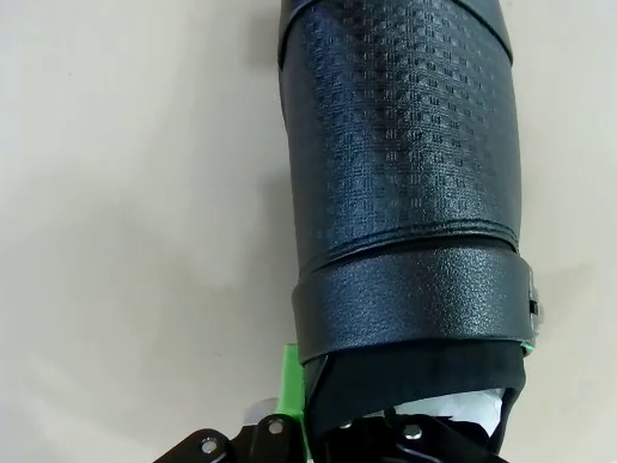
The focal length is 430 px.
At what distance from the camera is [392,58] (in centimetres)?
10.7

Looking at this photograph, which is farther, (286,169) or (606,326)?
(606,326)

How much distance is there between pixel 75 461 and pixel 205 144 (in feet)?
0.735

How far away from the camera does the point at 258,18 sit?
0.504 feet

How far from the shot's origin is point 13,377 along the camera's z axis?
20.5 centimetres

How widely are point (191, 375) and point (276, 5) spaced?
0.573 feet

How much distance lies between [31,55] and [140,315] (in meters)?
0.131

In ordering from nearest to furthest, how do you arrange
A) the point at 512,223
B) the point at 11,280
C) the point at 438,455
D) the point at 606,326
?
the point at 438,455
the point at 512,223
the point at 11,280
the point at 606,326

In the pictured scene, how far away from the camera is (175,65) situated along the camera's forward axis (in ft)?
0.518

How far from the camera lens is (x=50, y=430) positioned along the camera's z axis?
21.9cm

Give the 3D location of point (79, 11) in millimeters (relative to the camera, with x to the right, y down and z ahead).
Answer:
(-95, -92, 147)

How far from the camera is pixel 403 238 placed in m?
0.099

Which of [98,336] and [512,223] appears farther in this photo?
[98,336]

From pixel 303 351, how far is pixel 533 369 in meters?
0.172

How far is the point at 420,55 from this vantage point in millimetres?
107

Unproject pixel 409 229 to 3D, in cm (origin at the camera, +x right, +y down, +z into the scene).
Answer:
(2.3, -0.1, 9.9)

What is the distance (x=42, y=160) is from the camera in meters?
0.167

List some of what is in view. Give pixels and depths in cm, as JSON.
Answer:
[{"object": "shoe", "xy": [399, 162], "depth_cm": 10.4}]
